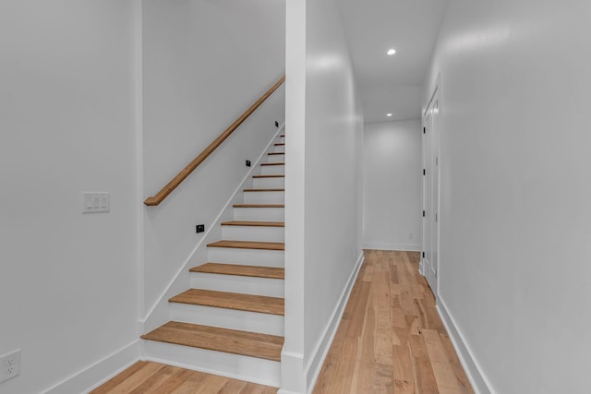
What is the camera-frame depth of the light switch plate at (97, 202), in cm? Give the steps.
Edge pixels: (82, 202), (109, 202)
Physical size parallel to the image plane ≈ 15.6 cm
Apparent size = 109 - 82 = 27 px
Focal length ≈ 300 px
Distance = focal length * physical size / apparent size = 300 * 15.6 / 27 = 173.3 cm
